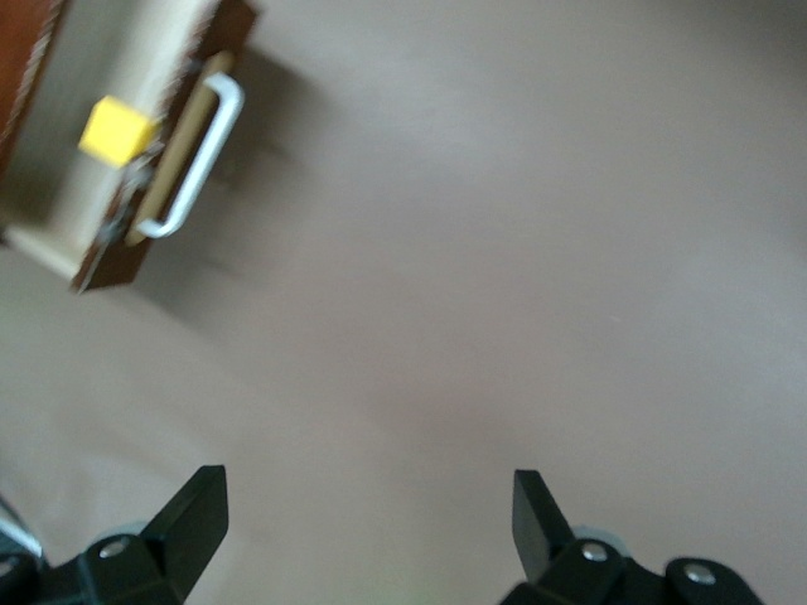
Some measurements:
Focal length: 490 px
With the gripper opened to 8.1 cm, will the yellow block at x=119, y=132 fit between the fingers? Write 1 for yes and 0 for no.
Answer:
1
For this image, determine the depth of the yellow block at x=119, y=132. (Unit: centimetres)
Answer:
I'd say 45.9 cm.
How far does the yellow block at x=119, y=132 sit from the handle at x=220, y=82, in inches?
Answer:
Estimated: 4.2 in.
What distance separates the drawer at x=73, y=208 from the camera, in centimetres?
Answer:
Depth: 52.6 cm.
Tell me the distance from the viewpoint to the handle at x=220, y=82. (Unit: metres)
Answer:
Around 0.467 m.
